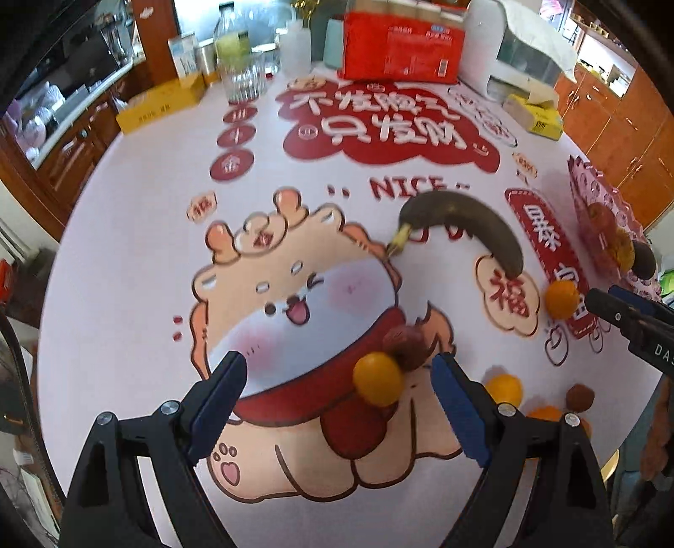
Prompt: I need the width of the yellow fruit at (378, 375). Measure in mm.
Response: 31 millimeters

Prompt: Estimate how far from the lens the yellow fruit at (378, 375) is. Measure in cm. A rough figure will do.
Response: 15 centimeters

